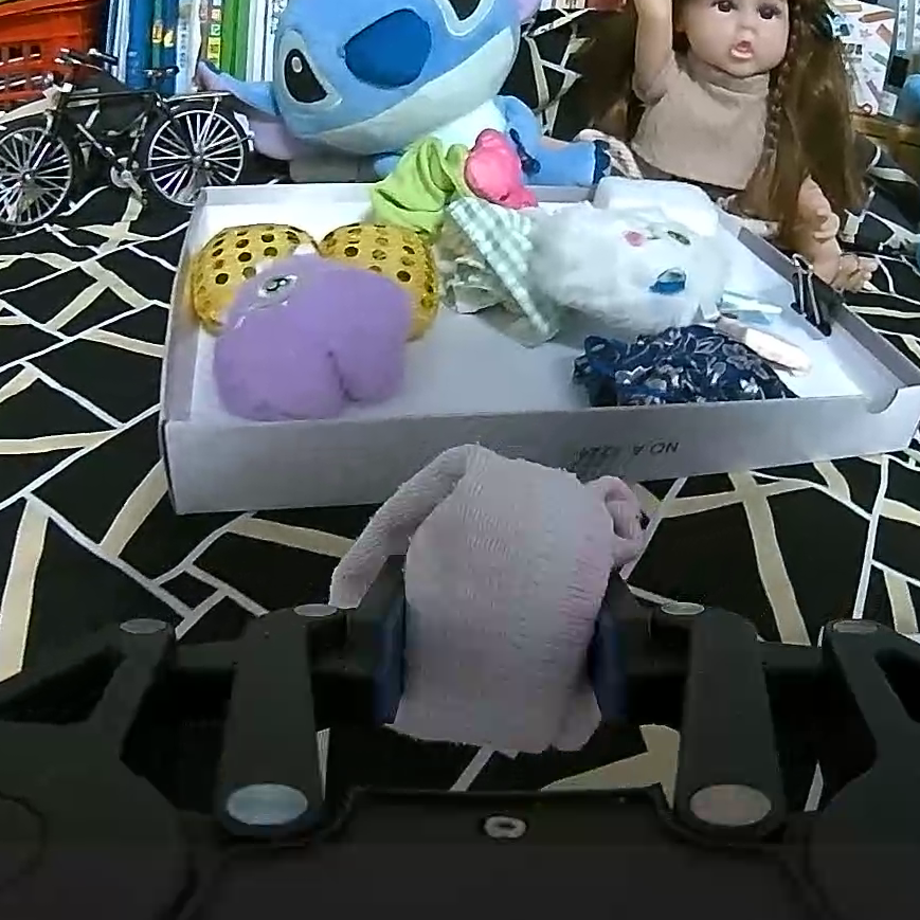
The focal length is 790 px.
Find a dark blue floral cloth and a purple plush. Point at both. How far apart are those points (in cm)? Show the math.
Dark blue floral cloth: pixel (679, 370), depth ≈ 29.4 cm
Purple plush: pixel (308, 343), depth ≈ 28.1 cm
Offset across the image ≈ 13.7 cm
Depth offset = 29.4 - 28.1 = 1.3 cm
Straight-line distance = √(offset across the image² + depth offset²) = √(13.7² + 1.3²) = 13.8 cm
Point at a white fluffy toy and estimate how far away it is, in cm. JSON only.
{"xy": [626, 258], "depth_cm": 30.1}
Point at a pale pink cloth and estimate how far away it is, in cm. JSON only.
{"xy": [509, 576], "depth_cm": 11.7}
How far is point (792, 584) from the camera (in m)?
0.245
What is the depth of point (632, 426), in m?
0.263
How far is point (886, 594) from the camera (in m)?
0.244
